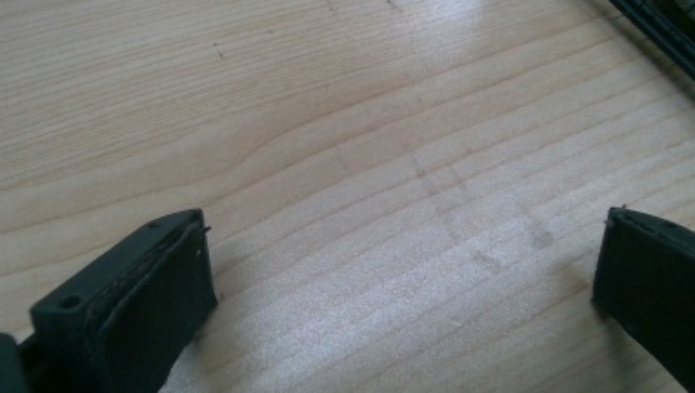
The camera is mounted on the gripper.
**Question:** Let me know the depth of the point at column 544, row 157. Measure in cm. A rough figure will do. Use a full sentence.
**Answer:** The camera's distance to the point at column 544, row 157 comes out to 11 cm.

**Question:** How far away does the point at column 666, row 366 sit from the point where this was shot? Measure in cm. A rough figure will do. Use a full sentence.
**Answer:** The depth of the point at column 666, row 366 is 7 cm.

**Question:** So how far away from us is the point at column 366, row 235 in this picture? Measure in cm. A rough figure will do. Use a full sentence.
**Answer:** From the viewpoint of this photo, the point at column 366, row 235 is 10 cm away.

**Question:** Between the point at column 277, row 273 and the point at column 304, row 193, what's the distance? Measure in cm. A rough figure will do. Use a full sentence.
**Answer:** The distance separating the point at column 277, row 273 and the point at column 304, row 193 is roughly 2 cm.

